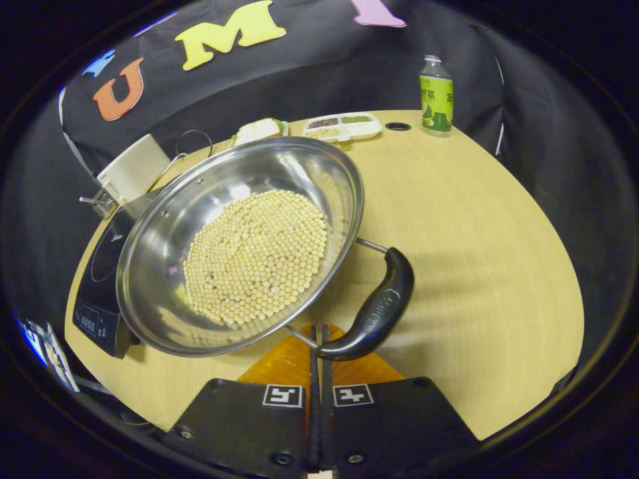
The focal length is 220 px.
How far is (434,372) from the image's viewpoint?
119mm

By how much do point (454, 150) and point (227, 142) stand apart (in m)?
0.590

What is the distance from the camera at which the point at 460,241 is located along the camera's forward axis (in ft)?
0.618

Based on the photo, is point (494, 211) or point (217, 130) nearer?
point (494, 211)

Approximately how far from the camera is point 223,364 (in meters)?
0.158

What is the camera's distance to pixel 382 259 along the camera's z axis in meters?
0.199

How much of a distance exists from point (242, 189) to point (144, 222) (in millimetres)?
151

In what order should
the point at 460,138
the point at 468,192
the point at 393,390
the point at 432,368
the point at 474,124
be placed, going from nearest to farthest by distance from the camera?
1. the point at 393,390
2. the point at 432,368
3. the point at 468,192
4. the point at 460,138
5. the point at 474,124

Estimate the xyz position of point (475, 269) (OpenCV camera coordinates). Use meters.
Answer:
(0.152, 0.031, 0.166)

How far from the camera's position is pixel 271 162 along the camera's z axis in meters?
0.246

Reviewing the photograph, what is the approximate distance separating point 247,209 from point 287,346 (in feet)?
0.620

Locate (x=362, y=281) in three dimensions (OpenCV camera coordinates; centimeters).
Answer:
(3.9, 4.4, 18.9)

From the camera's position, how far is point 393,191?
0.258 metres

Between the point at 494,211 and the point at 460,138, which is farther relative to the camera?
the point at 460,138

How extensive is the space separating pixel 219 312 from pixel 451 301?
0.214m

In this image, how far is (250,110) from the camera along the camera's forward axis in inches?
22.41

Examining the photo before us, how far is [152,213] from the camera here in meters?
0.226

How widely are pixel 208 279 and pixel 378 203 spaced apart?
22.0 centimetres

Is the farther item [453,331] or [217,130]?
[217,130]

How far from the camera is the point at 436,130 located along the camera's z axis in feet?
1.034

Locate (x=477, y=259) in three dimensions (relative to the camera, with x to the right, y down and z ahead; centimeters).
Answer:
(15.9, 2.2, 17.0)

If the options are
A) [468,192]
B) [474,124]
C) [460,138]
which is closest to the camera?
[468,192]

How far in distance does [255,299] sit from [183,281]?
0.108 meters
